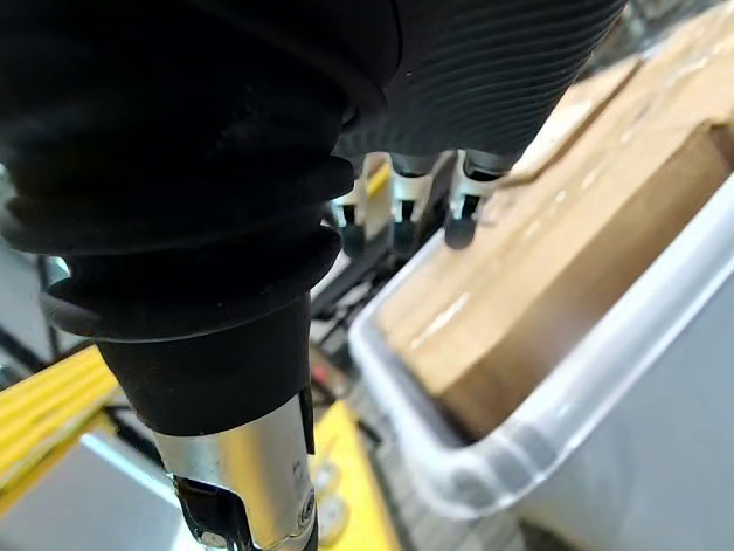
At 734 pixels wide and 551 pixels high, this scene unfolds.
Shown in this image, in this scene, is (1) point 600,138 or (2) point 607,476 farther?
(1) point 600,138

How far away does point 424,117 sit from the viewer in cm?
8.9

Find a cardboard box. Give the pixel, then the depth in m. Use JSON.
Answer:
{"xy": [577, 250], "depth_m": 0.230}

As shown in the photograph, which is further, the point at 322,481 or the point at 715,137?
the point at 322,481

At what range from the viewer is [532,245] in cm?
28.0

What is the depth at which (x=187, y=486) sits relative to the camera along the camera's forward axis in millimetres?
63

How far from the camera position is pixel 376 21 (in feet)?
0.18

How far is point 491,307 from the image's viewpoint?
252 mm

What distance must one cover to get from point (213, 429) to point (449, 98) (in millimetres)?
84

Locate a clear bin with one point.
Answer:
(496, 472)

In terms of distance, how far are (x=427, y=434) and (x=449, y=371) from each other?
0.139 feet

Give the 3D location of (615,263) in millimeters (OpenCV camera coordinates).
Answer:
(157, -7, 230)

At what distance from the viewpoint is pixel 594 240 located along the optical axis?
23.0 centimetres

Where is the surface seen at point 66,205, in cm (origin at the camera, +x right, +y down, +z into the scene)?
(-3.8, -0.9, 4.4)

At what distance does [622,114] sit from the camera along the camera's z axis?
0.35 m

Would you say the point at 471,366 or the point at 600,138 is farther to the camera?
the point at 600,138

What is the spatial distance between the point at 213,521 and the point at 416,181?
0.423ft

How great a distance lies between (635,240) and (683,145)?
0.07 m

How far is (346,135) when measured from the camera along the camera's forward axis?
0.08 m
